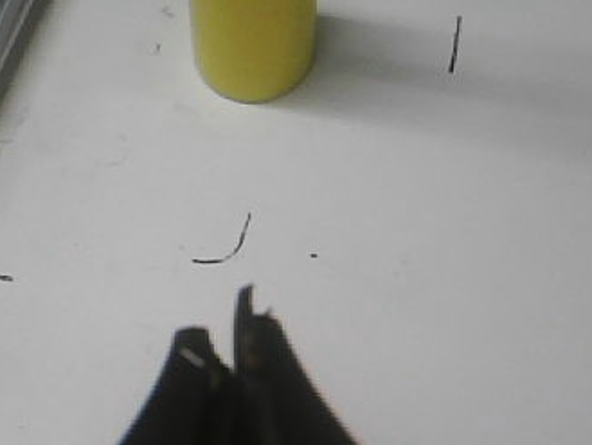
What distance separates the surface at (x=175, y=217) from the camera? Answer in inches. about 16.2 inches
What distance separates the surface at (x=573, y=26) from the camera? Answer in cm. about 46.9 centimeters
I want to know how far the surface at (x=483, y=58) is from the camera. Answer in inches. about 18.1 inches
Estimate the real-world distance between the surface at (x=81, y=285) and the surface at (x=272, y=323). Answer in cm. about 8.8 centimeters
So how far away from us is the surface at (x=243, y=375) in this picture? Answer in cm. about 9.9 centimeters
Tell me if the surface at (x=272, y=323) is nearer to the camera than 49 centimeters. yes
